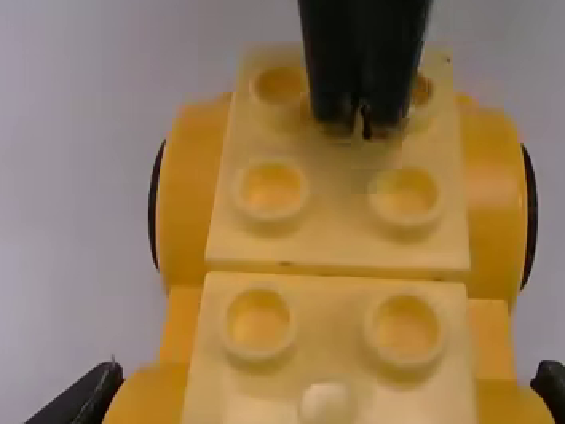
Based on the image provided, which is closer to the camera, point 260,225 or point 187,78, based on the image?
point 260,225

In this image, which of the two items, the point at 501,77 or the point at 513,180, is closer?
the point at 513,180

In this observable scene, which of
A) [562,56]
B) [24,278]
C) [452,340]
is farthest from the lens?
[562,56]

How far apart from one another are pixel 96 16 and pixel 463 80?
9.7 centimetres

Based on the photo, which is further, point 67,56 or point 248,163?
point 67,56

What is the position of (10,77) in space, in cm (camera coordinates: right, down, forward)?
(-6.7, -3.3, 15.5)

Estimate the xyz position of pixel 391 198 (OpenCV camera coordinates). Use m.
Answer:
(0.014, -0.002, 0.080)

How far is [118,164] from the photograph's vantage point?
13.8cm

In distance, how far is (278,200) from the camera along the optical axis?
0.081 metres

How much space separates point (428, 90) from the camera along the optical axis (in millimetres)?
89

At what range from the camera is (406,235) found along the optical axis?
3.01 inches

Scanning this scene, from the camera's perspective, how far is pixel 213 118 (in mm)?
94

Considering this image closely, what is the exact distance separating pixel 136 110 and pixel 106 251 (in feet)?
0.121

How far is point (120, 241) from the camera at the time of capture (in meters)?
0.128

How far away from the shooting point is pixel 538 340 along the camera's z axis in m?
0.111

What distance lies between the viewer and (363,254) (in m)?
0.076

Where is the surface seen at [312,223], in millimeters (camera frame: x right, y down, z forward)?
(4, 1, 78)

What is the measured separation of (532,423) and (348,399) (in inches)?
0.89

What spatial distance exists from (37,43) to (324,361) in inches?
5.02

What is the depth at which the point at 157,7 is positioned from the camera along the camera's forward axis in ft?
0.542

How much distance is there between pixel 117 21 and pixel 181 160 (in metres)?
0.088

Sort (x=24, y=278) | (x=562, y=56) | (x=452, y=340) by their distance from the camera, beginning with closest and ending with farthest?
1. (x=452, y=340)
2. (x=24, y=278)
3. (x=562, y=56)
